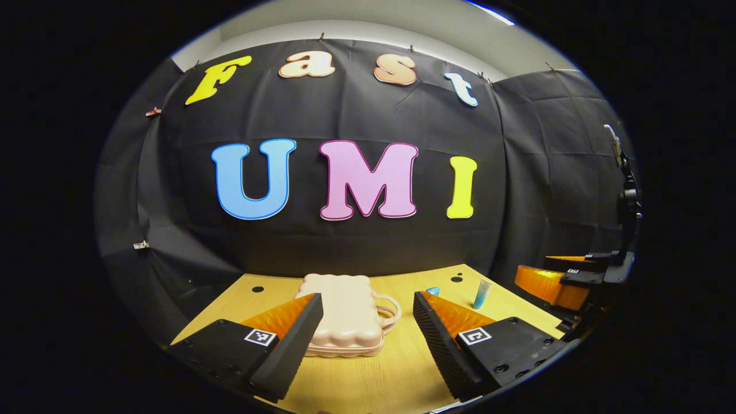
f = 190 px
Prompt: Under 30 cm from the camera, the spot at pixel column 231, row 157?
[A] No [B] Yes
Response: [A] No

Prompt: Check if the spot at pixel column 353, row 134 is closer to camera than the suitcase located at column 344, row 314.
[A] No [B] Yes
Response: [A] No

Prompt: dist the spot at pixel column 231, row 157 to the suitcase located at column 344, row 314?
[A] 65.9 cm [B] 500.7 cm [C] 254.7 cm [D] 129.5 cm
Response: [A] 65.9 cm

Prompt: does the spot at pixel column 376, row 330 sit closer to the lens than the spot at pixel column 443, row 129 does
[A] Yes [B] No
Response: [A] Yes

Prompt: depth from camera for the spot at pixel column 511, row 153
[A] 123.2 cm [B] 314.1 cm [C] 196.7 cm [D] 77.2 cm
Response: [D] 77.2 cm

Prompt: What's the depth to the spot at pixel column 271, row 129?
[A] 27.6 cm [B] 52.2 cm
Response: [B] 52.2 cm

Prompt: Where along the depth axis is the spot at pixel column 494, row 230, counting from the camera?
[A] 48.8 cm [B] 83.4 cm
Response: [B] 83.4 cm

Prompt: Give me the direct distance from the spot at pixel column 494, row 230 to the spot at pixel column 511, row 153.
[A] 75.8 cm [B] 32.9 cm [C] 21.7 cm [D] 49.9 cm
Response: [D] 49.9 cm

